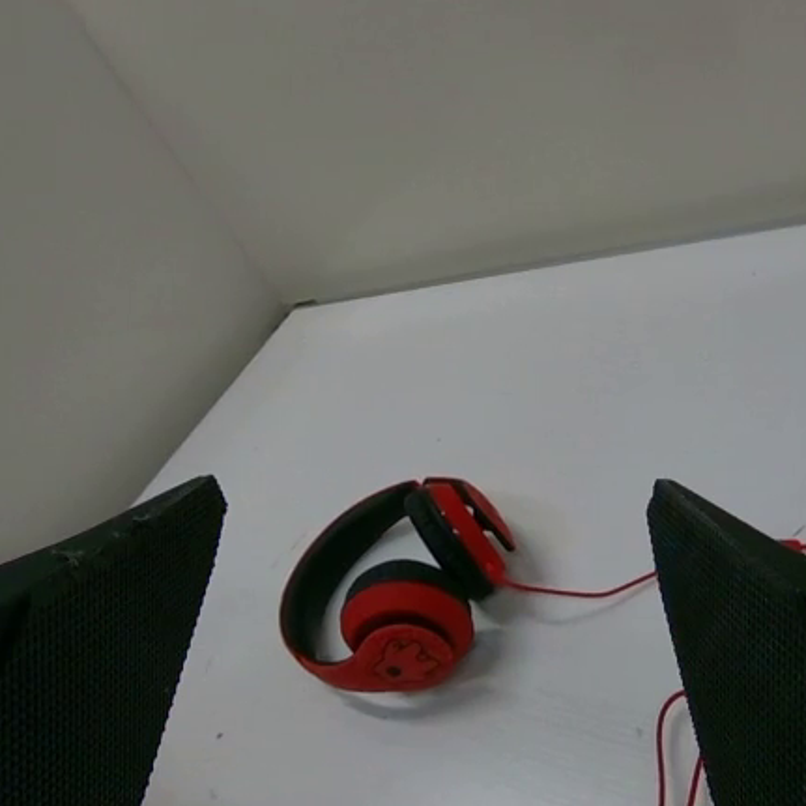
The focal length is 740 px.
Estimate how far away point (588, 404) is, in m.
0.631
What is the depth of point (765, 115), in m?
0.666
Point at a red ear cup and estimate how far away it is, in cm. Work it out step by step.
Location: (401, 591)
Opposite edges: (346, 601), (470, 613)
Size in the image = √((470 − 346)² + (613 − 601)²) = 125 px
True size ≈ 8.0 cm
Depth = focal length × true size ÷ size in the image = 740 × 8.0 ÷ 125 = 47.4 cm
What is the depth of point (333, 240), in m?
1.007
